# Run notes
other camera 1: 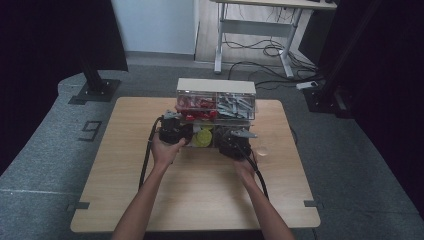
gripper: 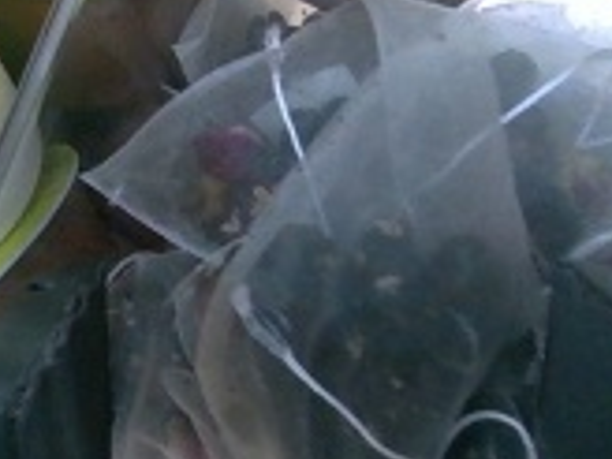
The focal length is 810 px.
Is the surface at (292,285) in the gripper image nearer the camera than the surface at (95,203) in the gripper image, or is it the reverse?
The surface at (292,285) in the gripper image

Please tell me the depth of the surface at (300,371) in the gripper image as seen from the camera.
About 3.7in

